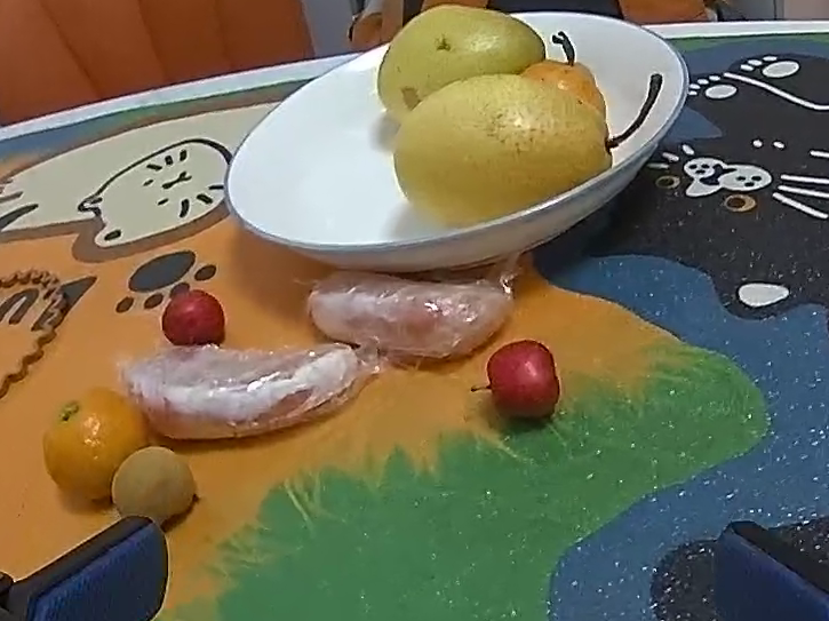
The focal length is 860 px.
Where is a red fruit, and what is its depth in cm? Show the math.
Location: (523, 373)
Opposite edges: (513, 341), (533, 419)
Size in the image = √((533 − 513)² + (419 − 341)²) = 81 px
True size ≈ 2.5 cm
Distance = focal length × true size ÷ size in the image = 860 × 2.5 ÷ 81 = 26.5 cm
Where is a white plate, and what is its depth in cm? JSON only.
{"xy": [312, 182], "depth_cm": 39.8}
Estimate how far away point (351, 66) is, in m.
0.439
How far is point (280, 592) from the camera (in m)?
0.243
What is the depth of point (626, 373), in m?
0.273
